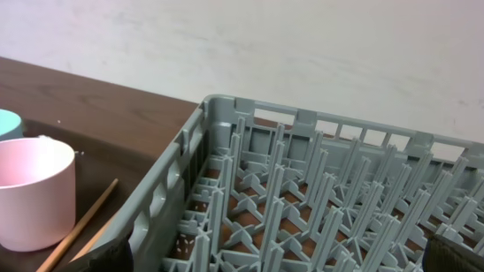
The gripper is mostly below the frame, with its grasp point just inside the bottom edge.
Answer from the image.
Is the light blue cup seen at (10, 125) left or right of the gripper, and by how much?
Left 10 in
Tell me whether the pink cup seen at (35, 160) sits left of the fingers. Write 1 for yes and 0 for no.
1
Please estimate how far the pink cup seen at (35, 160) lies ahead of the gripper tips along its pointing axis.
Roughly 7 in
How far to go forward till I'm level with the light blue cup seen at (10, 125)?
Roughly 8 in
